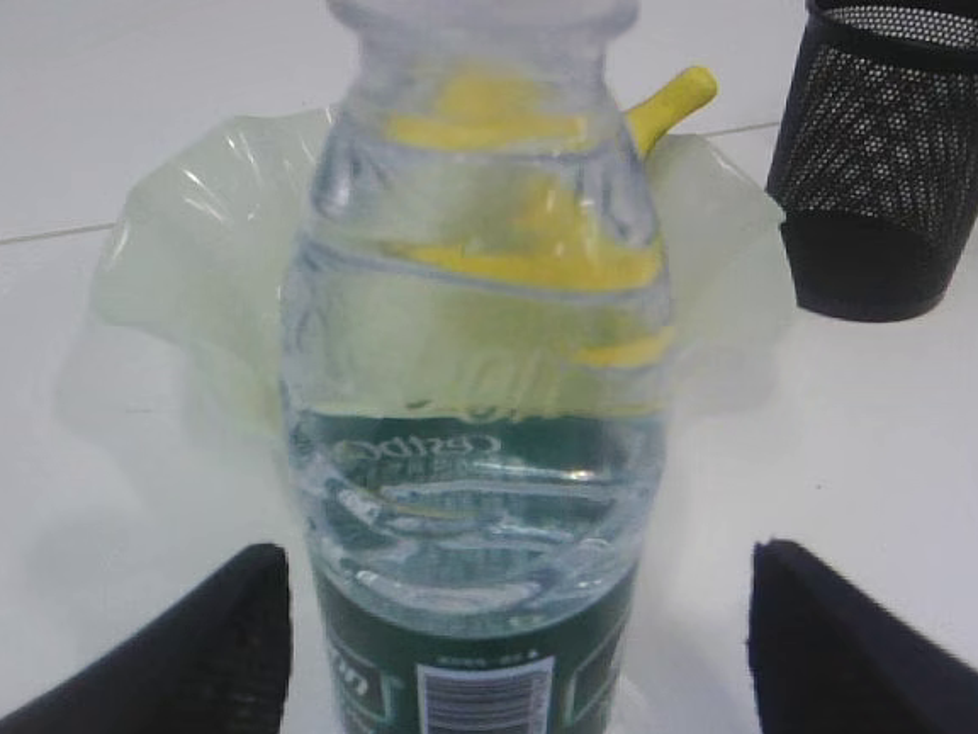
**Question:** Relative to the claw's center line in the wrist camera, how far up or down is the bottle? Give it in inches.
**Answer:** 0.5 inches up.

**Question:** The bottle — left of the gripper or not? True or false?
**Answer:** True.

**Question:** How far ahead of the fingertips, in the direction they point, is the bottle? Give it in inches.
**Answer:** 9.9 inches.

